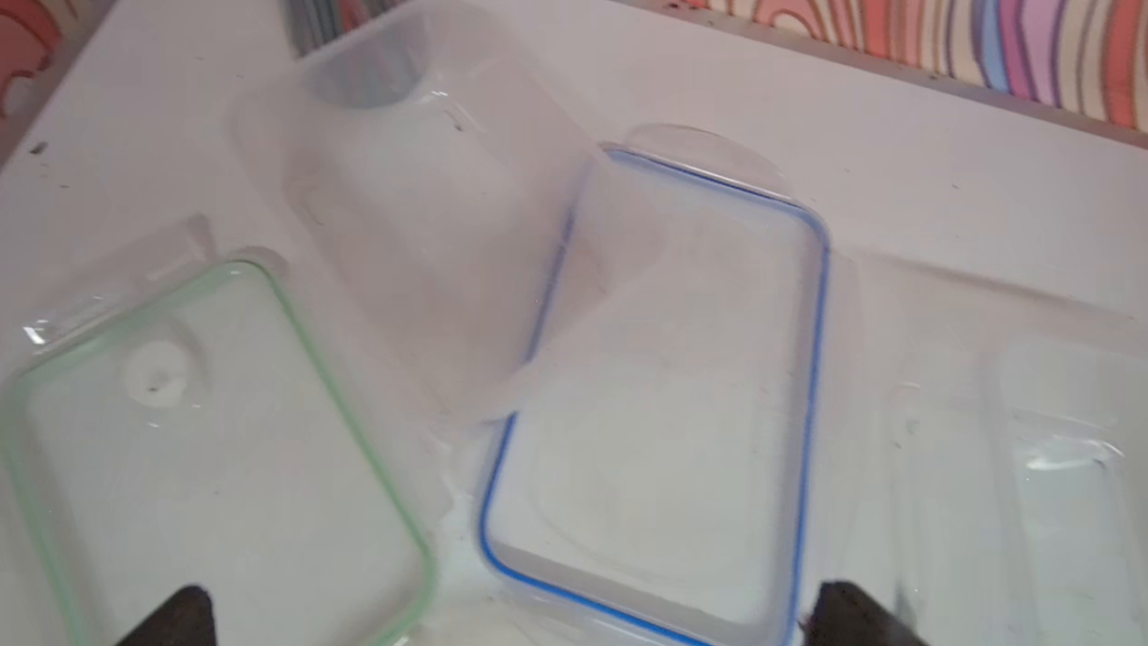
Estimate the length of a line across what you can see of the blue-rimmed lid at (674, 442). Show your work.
Physical size ≈ 25.1 cm
Opposite edges: (617, 625), (756, 181)
Size in the image = √((756 - 617)² + (625 - 181)²) = 465 px
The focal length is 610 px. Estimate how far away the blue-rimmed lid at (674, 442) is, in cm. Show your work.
Distance from the camera = focal length × physical size / size in the image = 610 × 25.1 / 465 = 32.9 cm
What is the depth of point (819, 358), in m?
0.338
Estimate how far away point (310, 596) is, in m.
0.268
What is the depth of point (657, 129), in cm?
39.5
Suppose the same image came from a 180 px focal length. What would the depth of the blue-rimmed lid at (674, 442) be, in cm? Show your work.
Distance from the camera = focal length × physical size / size in the image = 180 × 25.1 / 465 = 9.7 cm
